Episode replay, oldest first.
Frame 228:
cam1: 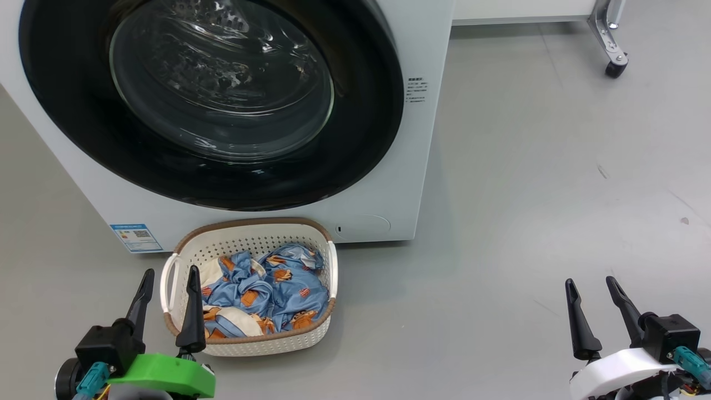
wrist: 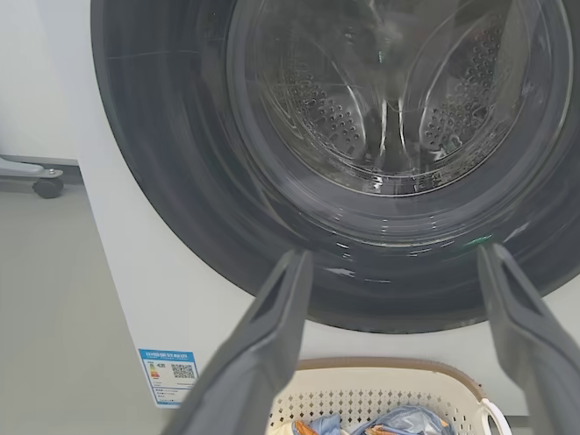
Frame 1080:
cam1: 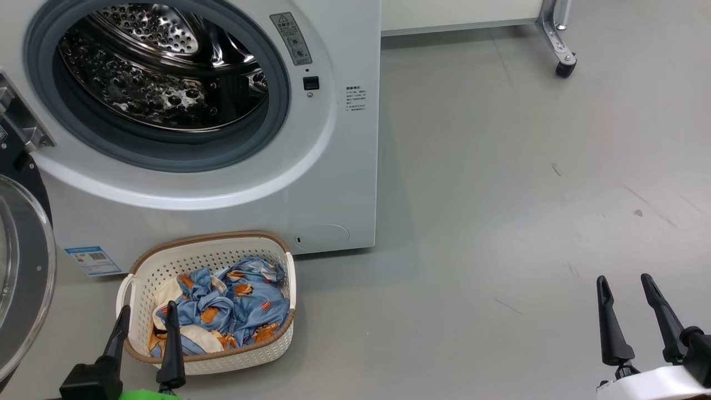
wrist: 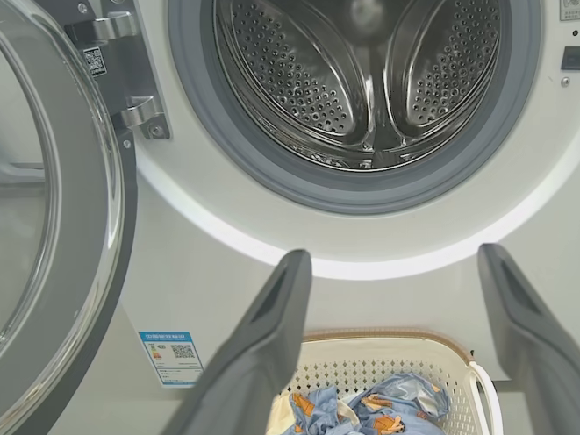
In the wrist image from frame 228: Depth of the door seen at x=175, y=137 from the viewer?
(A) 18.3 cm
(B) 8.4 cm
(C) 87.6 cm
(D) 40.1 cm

D

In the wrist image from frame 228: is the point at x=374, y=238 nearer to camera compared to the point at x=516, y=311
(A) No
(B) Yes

A

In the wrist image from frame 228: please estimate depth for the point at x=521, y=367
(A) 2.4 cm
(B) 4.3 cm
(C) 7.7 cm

C

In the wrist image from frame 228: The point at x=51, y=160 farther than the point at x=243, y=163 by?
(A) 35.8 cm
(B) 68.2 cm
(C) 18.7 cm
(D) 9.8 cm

B

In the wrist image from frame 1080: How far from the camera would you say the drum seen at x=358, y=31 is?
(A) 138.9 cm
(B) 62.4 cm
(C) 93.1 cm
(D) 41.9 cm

B

